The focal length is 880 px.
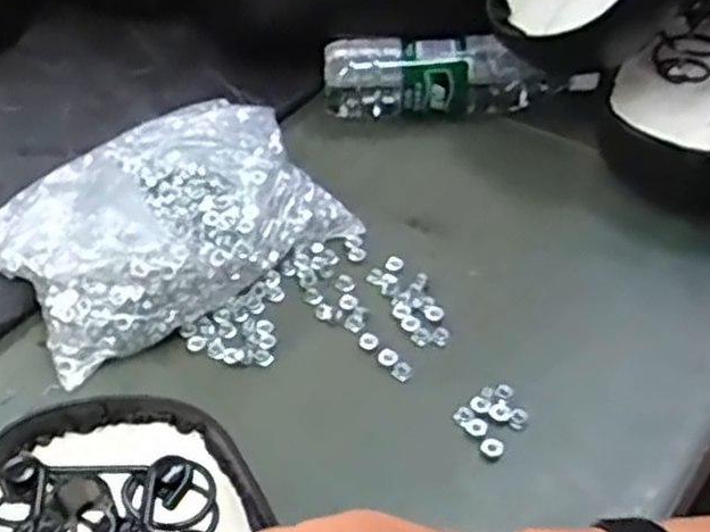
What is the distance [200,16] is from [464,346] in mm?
458

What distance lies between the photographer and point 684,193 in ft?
2.19

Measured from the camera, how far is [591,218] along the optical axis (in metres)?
0.68

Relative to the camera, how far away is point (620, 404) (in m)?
0.55

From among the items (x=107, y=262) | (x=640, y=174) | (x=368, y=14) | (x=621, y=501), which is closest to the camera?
(x=621, y=501)

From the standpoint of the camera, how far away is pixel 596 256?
2.118 ft

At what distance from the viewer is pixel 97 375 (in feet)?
1.87

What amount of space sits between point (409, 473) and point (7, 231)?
333 mm

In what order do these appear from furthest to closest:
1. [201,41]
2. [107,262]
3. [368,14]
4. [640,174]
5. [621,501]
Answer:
[201,41], [368,14], [640,174], [107,262], [621,501]

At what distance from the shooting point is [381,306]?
612 millimetres

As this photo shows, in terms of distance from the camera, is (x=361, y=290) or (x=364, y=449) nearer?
(x=364, y=449)

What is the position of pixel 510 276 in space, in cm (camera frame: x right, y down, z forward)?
(10.7, 0.9, 62.8)

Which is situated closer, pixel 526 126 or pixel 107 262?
pixel 107 262

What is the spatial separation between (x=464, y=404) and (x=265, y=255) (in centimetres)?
17.9

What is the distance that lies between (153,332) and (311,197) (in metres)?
0.16

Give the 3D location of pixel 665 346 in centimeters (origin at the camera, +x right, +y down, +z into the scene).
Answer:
(19.8, 5.3, 58.5)

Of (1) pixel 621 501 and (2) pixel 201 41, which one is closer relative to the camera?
(1) pixel 621 501

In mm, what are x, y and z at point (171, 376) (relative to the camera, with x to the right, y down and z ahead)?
(-123, 74, 572)

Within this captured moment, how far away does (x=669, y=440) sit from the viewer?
537mm

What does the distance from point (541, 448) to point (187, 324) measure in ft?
0.80

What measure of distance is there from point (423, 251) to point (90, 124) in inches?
12.53

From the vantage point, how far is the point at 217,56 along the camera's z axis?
0.81m

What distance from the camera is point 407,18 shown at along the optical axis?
2.435 feet
